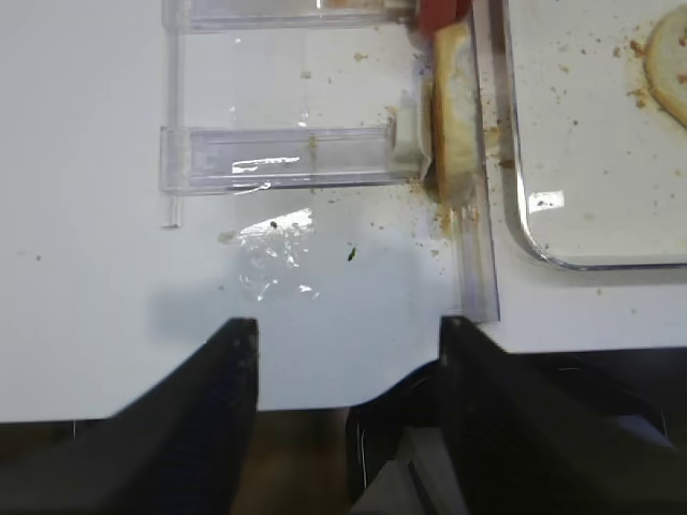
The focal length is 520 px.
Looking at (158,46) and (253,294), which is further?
(158,46)

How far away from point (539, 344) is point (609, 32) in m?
0.192

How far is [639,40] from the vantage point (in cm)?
31.9

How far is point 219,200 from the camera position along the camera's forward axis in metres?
0.305

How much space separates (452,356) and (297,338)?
0.637 feet

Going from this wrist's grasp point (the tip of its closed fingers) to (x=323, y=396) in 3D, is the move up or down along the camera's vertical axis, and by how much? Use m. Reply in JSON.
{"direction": "down", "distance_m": 0.061}

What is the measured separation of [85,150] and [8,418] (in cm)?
15.3

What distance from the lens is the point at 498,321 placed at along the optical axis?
29.3cm

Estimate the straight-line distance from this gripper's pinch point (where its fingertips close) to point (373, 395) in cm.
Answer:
17.7

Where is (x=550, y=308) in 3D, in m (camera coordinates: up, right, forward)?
(-0.043, 0.114, 0.295)

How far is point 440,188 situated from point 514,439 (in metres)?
0.196

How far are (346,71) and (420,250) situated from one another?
118 mm

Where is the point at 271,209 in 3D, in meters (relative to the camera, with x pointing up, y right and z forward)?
(0.013, -0.043, 0.304)

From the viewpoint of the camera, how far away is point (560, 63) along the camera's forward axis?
1.041 ft

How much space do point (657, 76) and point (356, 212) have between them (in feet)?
0.633

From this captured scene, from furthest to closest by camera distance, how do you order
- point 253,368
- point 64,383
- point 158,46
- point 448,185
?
point 158,46, point 64,383, point 448,185, point 253,368

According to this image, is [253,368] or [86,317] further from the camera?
[86,317]

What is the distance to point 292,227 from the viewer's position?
0.303 m

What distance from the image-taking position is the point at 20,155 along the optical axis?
30.9 cm

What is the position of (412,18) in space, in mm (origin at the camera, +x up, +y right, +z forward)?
(130, 41, 321)

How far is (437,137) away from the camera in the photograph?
0.827 feet

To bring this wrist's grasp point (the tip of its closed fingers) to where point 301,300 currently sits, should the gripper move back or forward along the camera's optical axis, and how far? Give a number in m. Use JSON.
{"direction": "forward", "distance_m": 0.174}

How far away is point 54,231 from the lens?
11.87 inches

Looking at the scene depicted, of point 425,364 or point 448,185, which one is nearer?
point 448,185

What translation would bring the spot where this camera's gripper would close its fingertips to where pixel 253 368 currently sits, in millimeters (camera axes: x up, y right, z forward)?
(-2, -21, -4)

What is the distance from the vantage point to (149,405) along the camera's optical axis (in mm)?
80

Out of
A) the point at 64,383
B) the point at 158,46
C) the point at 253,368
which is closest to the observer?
the point at 253,368
